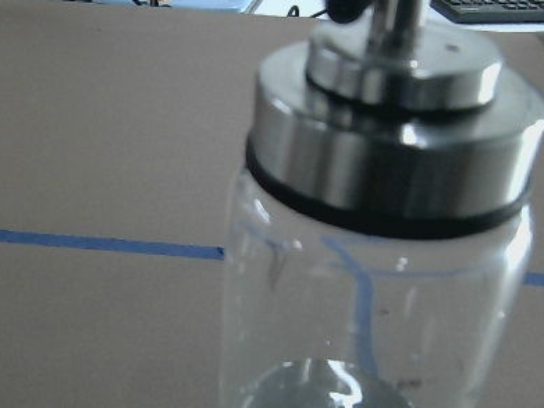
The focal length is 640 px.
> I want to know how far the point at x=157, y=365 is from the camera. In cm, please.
27.2 centimetres
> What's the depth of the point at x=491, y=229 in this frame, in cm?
14.8 centimetres
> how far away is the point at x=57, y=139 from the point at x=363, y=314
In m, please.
0.327 metres
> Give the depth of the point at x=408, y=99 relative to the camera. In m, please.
0.134 metres
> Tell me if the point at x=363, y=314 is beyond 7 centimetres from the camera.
Yes
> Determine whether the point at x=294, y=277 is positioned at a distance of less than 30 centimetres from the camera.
Yes
